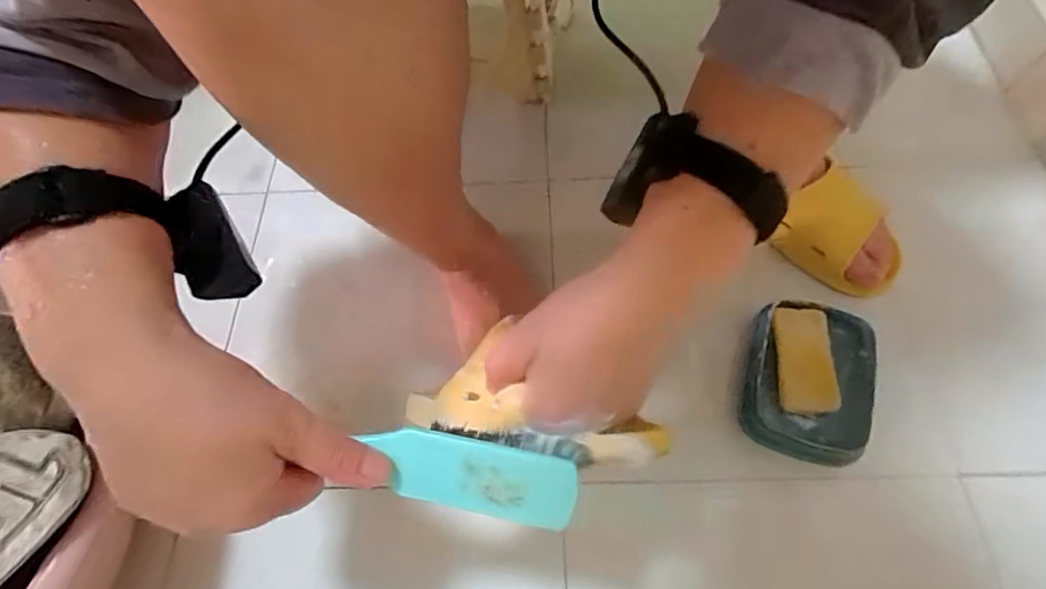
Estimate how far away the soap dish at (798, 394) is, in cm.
46.3
